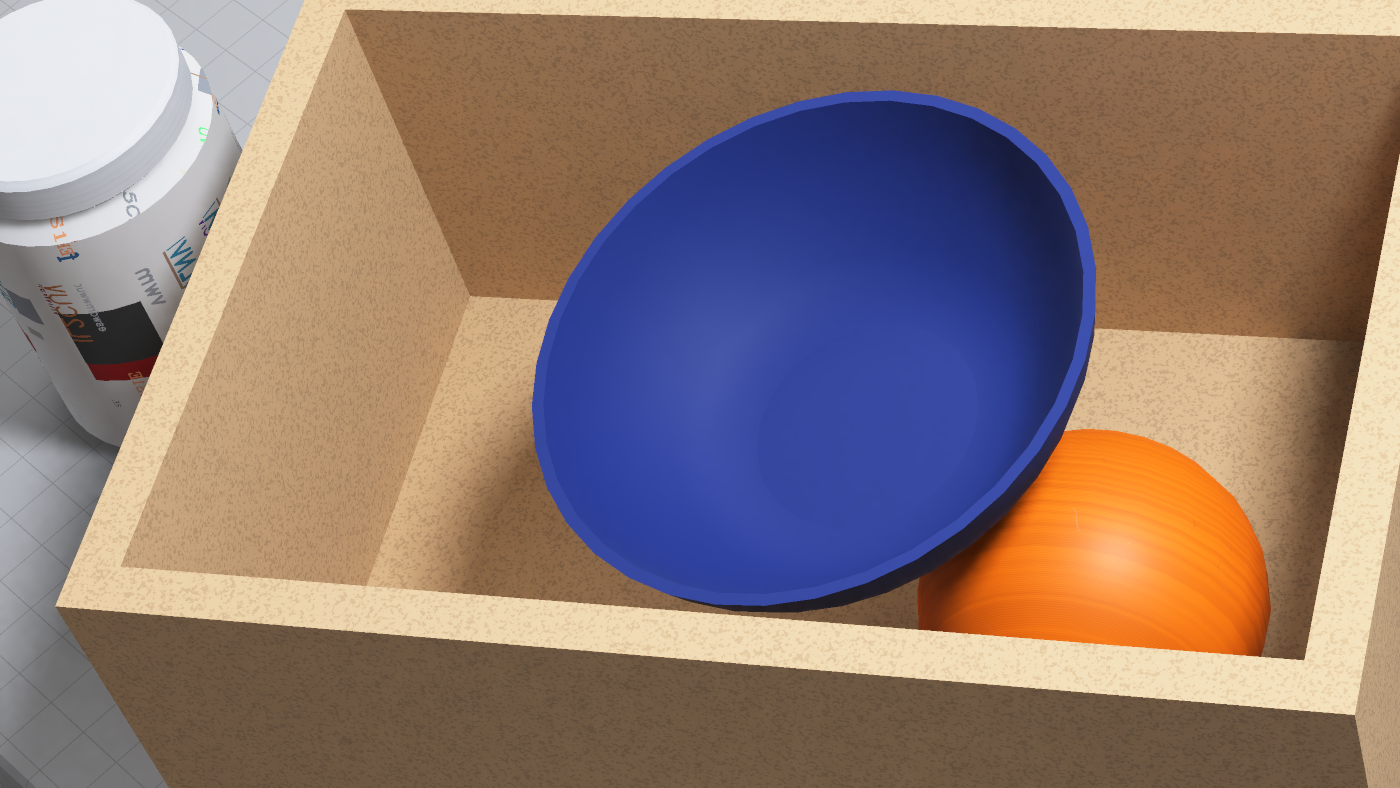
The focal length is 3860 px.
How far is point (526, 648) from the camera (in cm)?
85.2
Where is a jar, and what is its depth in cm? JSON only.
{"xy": [103, 193], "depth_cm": 99.2}
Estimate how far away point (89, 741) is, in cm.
101.7
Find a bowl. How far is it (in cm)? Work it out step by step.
Position in the image: (817, 353)
Opposite edges: (567, 523), (1070, 188)
Span in the image = √((1070 − 567)² + (523 − 188)²) = 604 px
Actual span ≈ 13.9 cm
Distance = focal length × actual span ÷ span in the image = 3860 × 13.9 ÷ 604 = 88.8 cm
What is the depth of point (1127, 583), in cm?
87.5
